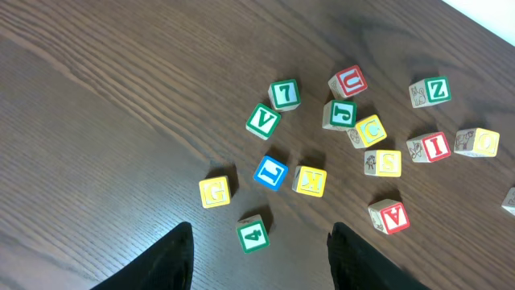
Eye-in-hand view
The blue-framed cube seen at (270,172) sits 29.0 centimetres from the camera.
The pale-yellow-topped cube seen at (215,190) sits 28.6 centimetres from the camera.
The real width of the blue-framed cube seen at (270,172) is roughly 3.2 centimetres.
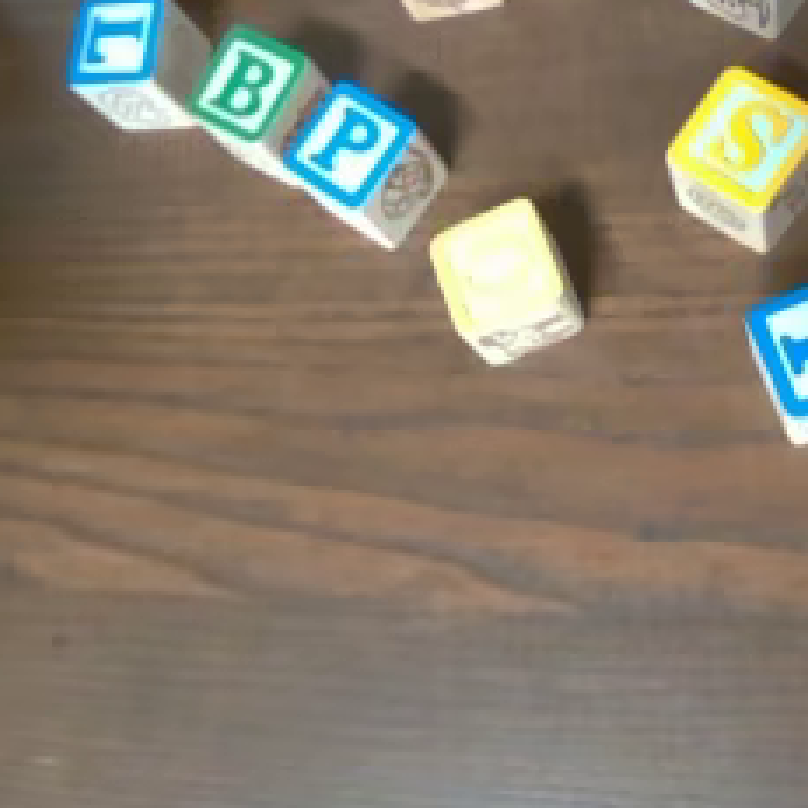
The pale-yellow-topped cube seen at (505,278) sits 29.4 centimetres from the camera.
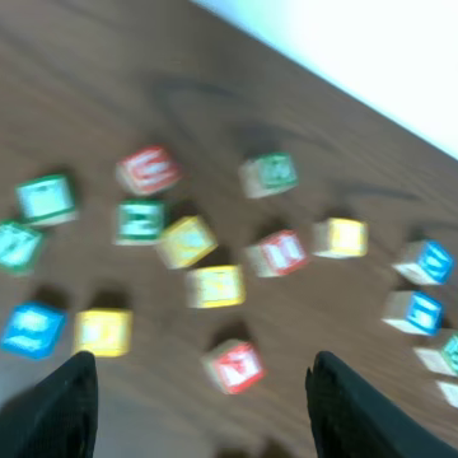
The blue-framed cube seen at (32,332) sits 27.5 centimetres from the camera.
